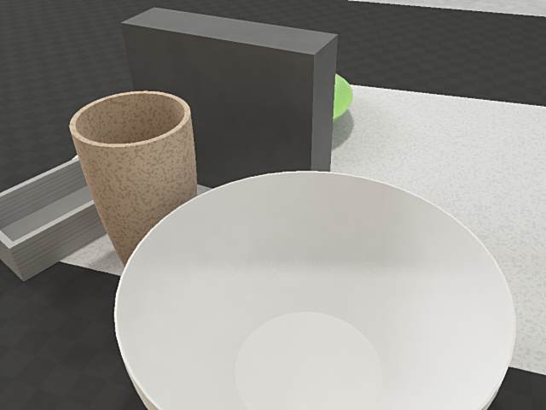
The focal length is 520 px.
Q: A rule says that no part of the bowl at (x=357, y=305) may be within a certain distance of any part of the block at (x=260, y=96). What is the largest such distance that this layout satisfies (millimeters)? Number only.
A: 49
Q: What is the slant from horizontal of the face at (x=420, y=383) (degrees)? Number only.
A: 37
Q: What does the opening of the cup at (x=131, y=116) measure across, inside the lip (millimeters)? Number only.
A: 63
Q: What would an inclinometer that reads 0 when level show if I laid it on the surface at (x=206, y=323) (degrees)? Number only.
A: 38
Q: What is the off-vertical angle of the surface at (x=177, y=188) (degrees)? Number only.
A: 3
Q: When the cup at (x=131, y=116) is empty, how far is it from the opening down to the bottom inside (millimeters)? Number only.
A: 107
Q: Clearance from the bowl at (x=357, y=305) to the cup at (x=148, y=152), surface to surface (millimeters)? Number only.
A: 17
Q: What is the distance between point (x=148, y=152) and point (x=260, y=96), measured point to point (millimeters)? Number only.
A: 108
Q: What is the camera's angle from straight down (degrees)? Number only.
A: 53
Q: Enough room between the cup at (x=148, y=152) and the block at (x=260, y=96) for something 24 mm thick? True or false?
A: True.
